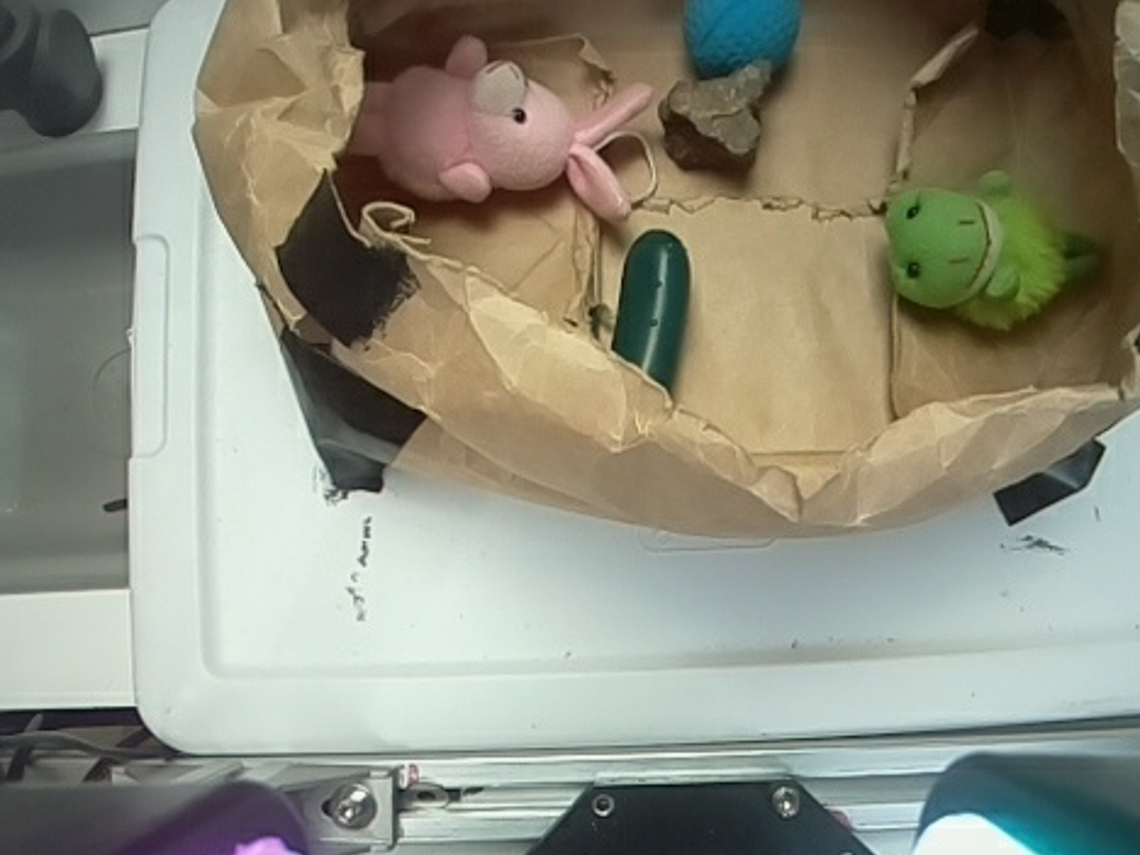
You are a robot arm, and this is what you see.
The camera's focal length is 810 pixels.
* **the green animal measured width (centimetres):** 5.9
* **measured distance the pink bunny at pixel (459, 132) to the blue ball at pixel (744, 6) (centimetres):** 10.2
